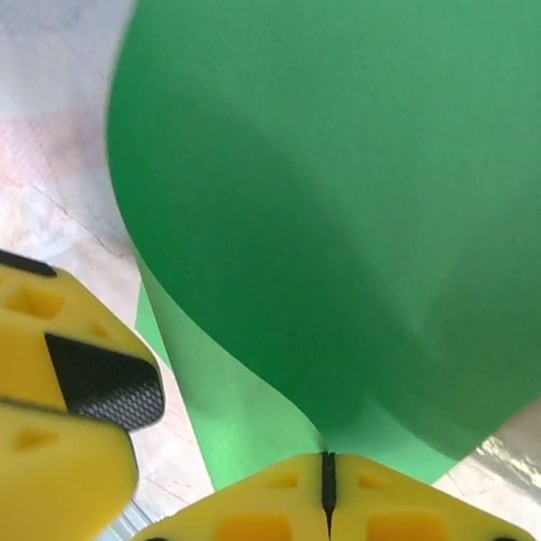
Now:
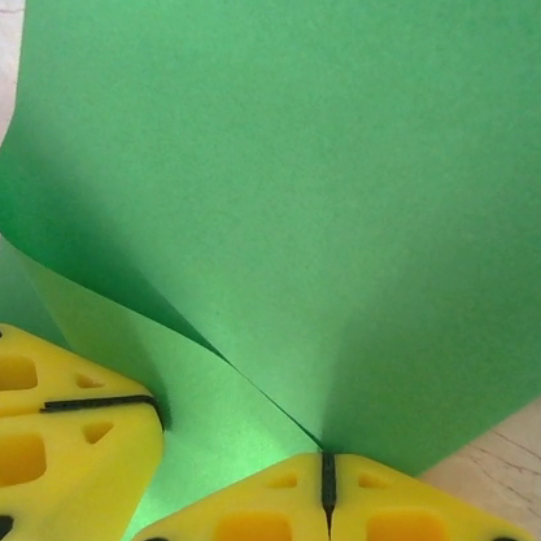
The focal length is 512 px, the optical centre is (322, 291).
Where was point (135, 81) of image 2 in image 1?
out of view
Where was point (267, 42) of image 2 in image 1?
out of view
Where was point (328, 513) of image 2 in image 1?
on the gripper
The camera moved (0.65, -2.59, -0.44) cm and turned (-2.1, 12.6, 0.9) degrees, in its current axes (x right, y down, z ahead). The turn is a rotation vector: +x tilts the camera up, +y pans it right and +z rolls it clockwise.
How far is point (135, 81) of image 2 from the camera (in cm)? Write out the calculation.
In image 1: out of view, so can't triangulate
Depth by eye ~ 7.8 cm
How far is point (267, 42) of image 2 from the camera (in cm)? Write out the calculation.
In image 1: out of view, so can't triangulate
Depth by eye ~ 6.5 cm
